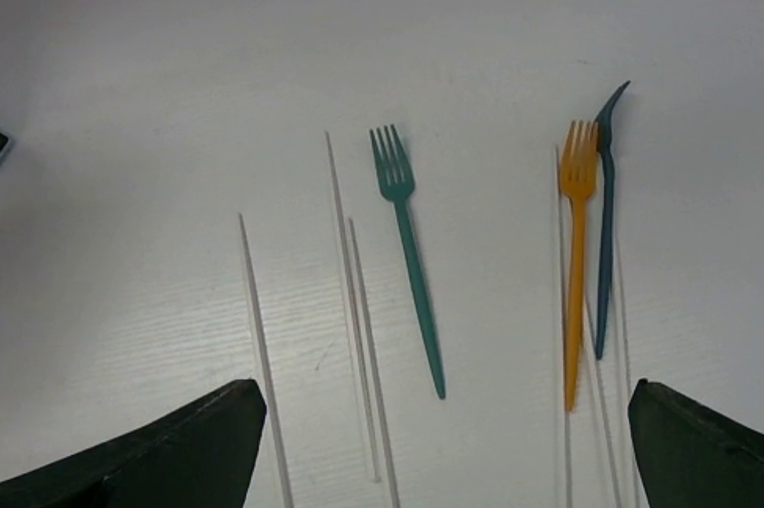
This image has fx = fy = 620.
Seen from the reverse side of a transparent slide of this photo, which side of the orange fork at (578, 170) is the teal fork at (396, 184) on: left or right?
right
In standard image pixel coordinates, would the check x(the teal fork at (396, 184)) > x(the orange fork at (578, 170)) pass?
no
